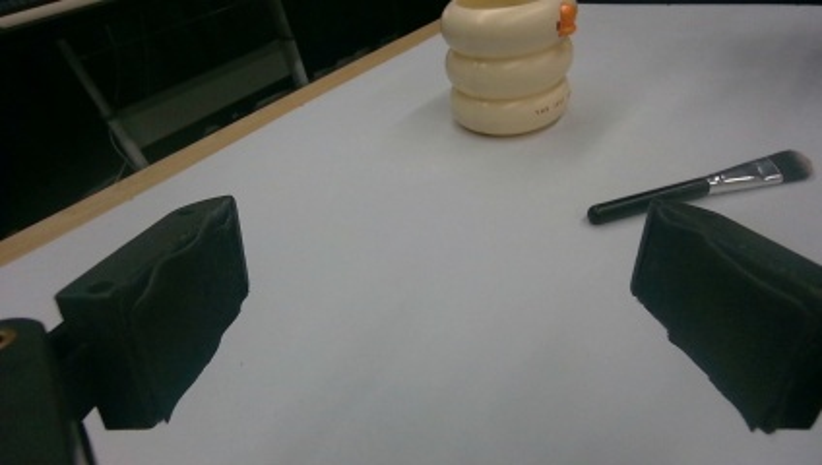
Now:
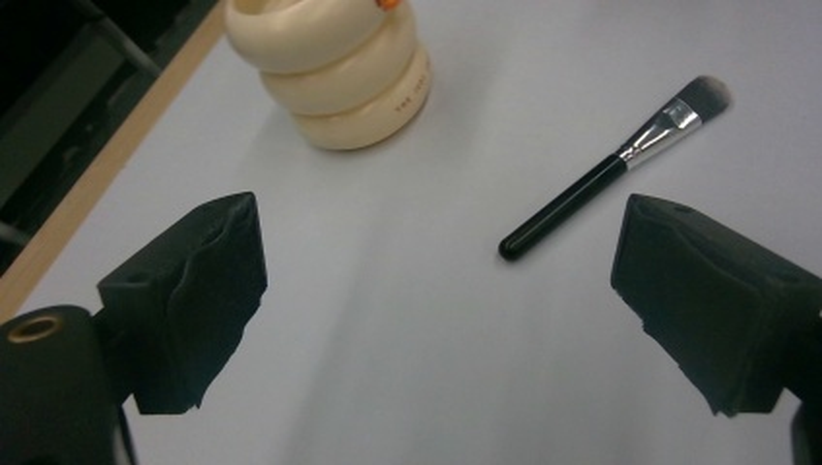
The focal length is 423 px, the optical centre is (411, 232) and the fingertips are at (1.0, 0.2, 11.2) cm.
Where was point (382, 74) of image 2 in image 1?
[535, 83]
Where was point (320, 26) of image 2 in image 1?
[509, 28]
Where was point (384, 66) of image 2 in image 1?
[538, 78]
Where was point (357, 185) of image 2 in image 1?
[483, 157]
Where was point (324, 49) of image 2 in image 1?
[504, 45]
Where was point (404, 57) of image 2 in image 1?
[554, 78]
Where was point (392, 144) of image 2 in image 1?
[520, 140]
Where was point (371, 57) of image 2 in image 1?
[532, 66]
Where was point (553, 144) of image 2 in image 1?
[652, 166]
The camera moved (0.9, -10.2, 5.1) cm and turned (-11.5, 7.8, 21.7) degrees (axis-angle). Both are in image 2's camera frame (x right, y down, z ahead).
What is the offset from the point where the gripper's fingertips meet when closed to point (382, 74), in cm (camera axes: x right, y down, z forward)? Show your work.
Match in image 1: (535, 83)
Lens distortion: small
With the camera's turn undone = (535, 83) rotated by (11.5, -7.8, -21.7) degrees = (400, -44)
Parallax in y = -44 - 74 = -118 px
Pixels from centre = -44 - 232 = -276 px
Depth = (focal length × move down - pixels from centre × move ahead) / parallax = (423 × (-10.2) - (-276) × 5.1) / (-118) = (-4314.6 - (-1407.6)) / (-118) = -2907 / (-118) = 24.6 cm
Right of the camera = (x - centre x) × depth / focal length = (382 - 411) × 24.6 / 423 = -1.7 cm
Down from the camera = (y - centre y) × depth / focal length = (74 - 232) × 24.6 / 423 = -9.2 cm
Offset = (right, down, depth) - fingertips = (-1.7, -9.2, 24.6) - (1.0, 0.2, 11.2) = (-2.7, -9.4, 13.4) cm
Is that point where the fingertips would close? no
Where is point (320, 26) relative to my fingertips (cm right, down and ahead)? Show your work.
Match in image 1: (509, 28)
Lens distortion: small
With the camera's turn undone = (509, 28) rotated by (11.5, -7.8, -21.7) degrees = (351, -100)
Parallax in y = -100 - 26 = -126 px
Pixels from centre = -100 - 232 = -332 px
Depth = (focal length × move down - pixels from centre × move ahead) / parallax = (423 × (-10.2) - (-332) × 5.1) / (-126) = (-4314.6 - (-1693.2)) / (-126) = -2621.4 / (-126) = 20.8 cm
Right of the camera ≈ -4.5 cm
Down from the camera ≈ -10.3 cm
Offset = (right, down, depth) - fingertips = (-4.5, -10.3, 20.8) - (1.0, 0.2, 11.2) = (-5.5, -10.5, 9.6) cm
Is that point where the fingertips would close? no
